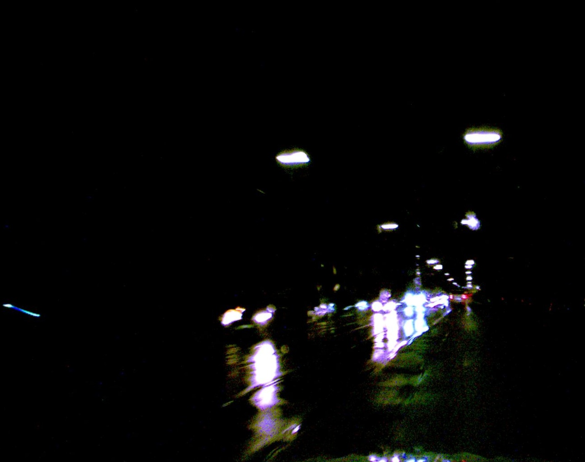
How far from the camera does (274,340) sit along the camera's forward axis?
17.3 m

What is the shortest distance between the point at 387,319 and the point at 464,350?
26.2 m

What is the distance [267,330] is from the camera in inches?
688

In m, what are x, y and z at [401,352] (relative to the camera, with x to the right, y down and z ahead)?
(2.74, 3.05, 10.75)

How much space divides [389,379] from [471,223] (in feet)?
140

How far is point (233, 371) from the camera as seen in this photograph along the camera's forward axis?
31.4ft

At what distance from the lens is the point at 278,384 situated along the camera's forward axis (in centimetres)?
755

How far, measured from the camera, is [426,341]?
1323 centimetres

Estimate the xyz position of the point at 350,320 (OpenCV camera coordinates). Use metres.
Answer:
(5.36, 8.18, 40.56)

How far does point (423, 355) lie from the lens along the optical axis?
10.5 m

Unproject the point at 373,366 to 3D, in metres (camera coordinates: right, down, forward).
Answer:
(1.63, 2.76, 8.82)

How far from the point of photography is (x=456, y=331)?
671 inches

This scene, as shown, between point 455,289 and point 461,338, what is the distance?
40.9m

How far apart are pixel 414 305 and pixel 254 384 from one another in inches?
1891

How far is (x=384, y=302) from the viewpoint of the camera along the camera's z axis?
121ft

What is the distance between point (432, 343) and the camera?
1295 cm

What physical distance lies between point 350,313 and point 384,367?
98.8 ft
